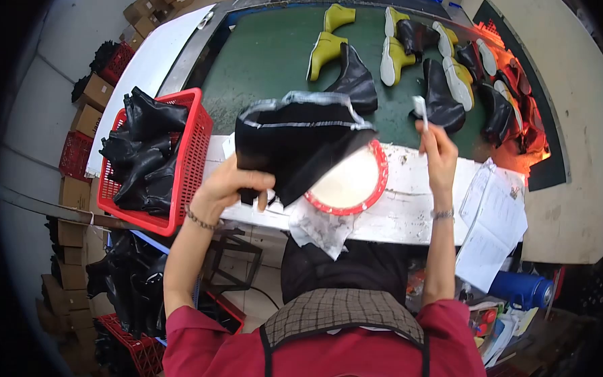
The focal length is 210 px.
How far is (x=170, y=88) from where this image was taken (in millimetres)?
662

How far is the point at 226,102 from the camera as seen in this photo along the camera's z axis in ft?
2.092

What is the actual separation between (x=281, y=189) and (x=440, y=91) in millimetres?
565

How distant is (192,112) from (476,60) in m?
0.972

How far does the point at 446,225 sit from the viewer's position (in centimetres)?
31.9

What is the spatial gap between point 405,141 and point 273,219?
0.409 meters

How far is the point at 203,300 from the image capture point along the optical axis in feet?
3.361

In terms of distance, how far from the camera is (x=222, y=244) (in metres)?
1.262

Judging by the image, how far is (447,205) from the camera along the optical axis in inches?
12.42

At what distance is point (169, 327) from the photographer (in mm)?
209

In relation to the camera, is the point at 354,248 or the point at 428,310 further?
the point at 354,248

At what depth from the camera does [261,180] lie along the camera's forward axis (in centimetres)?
26.5

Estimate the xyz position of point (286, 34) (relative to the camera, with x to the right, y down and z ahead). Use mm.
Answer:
(-70, -628, 676)

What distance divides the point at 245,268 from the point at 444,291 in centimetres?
117.7

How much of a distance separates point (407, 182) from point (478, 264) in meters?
0.334

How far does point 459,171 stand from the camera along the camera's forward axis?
17.25 inches

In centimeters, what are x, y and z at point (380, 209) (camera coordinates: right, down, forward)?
(18.6, 5.1, 46.7)

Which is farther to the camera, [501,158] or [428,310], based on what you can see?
[501,158]

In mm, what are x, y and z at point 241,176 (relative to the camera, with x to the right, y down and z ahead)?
(-78, -15, 260)

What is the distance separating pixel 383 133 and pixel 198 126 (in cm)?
50.2
